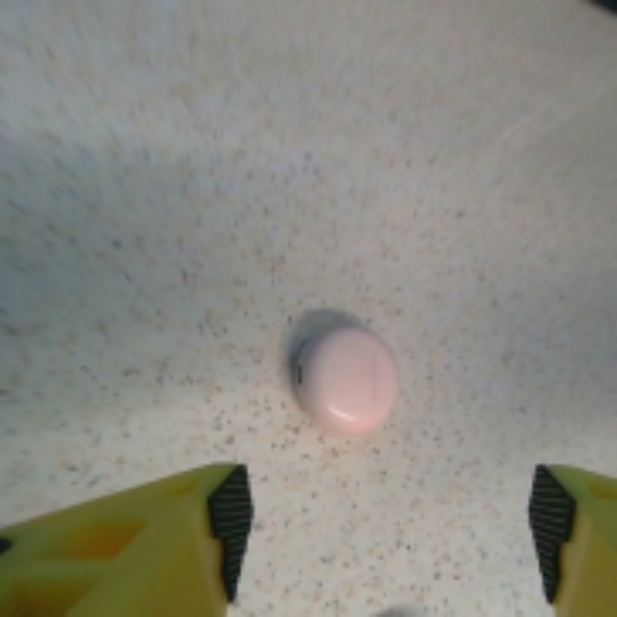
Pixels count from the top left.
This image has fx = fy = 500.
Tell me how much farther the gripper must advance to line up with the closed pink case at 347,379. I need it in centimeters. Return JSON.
{"estimate_cm": 11.2}
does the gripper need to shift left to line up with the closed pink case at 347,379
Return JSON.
{"estimate": true}
